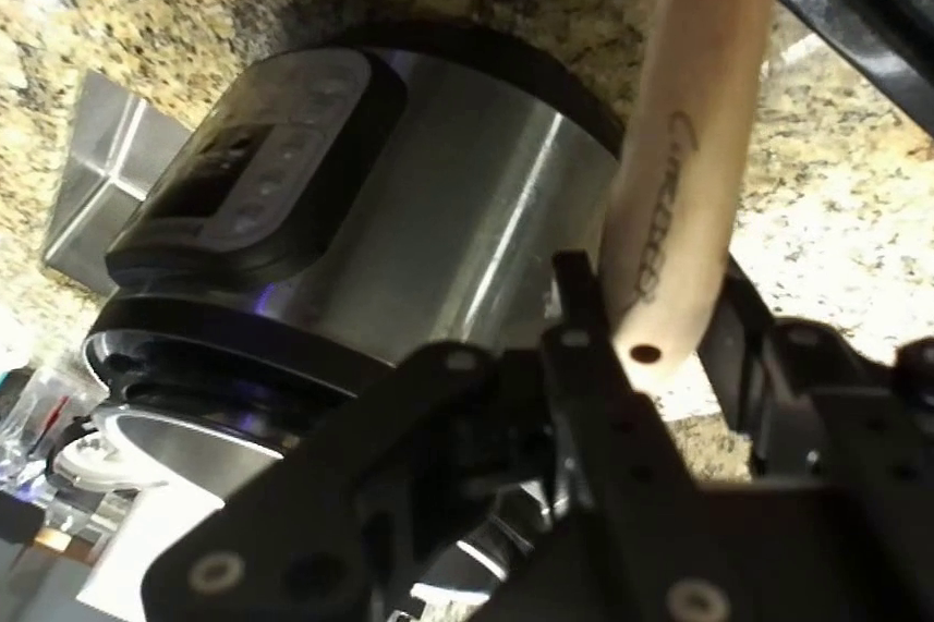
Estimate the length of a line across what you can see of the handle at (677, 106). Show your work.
Real size ≈ 2.1 cm
Edge pixels: (637, 99), (752, 121)
Size in pixels = sqrt((752 - 637)^2 + (121 - 99)^2) = 117 px
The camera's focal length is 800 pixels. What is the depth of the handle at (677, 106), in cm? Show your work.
Distance = focal length * real size / size in pixels = 800 * 2.1 / 117 = 14.4 cm
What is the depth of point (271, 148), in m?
0.305
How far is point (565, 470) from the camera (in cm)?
10.4
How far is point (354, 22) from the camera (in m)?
0.406
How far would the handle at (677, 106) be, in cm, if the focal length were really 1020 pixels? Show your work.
Distance = focal length * real size / size in pixels = 1020 * 2.1 / 117 = 18.3 cm
